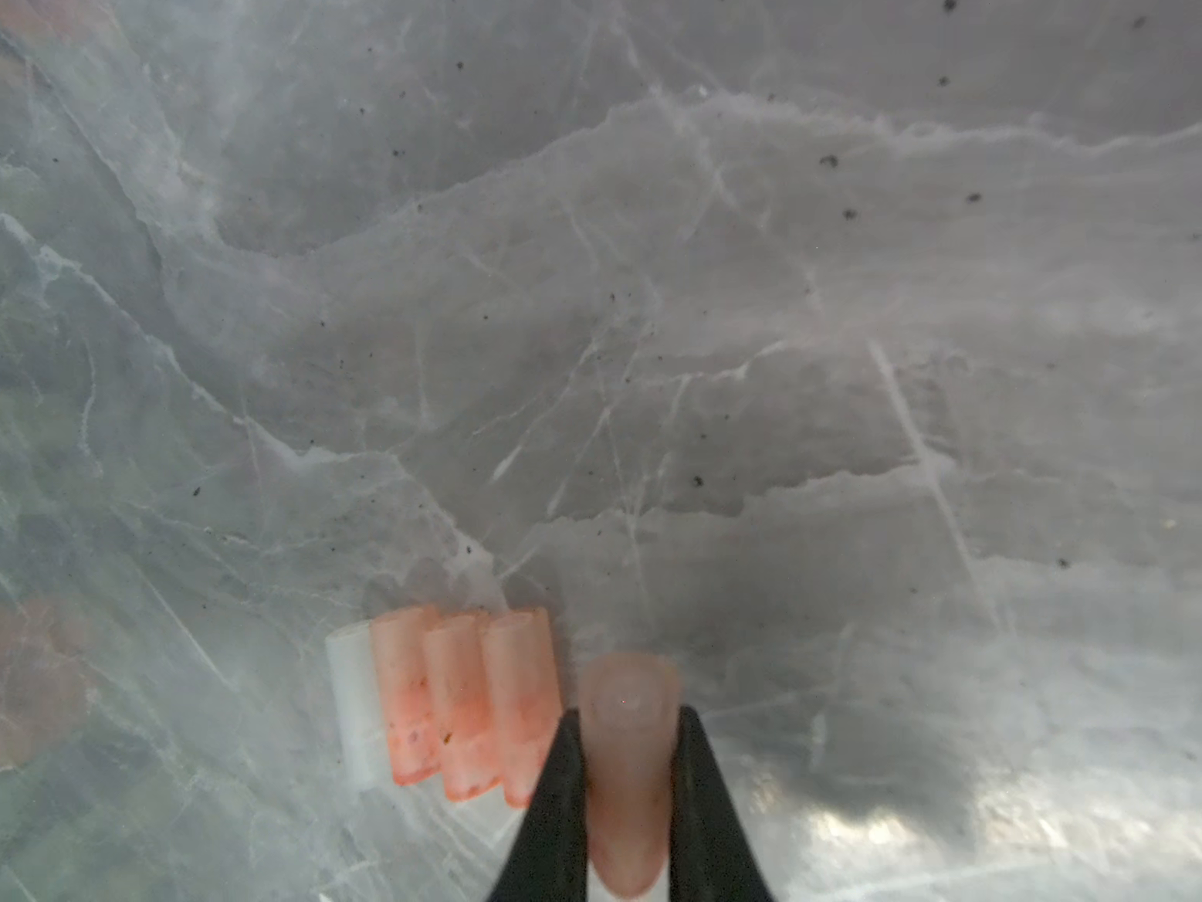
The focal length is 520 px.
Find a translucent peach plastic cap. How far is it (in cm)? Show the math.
Position in the image: (518, 636)
Opposite edges: (492, 713), (560, 703)
Span in the image = √((560 - 492)² + (713 - 703)²) = 69 px
True span ≈ 1.5 cm
Distance from the camera = focal length × true span / span in the image = 520 × 1.5 / 69 = 11.3 cm
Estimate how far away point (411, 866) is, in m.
0.14
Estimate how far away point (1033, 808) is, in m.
0.09
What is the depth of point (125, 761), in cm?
19.1
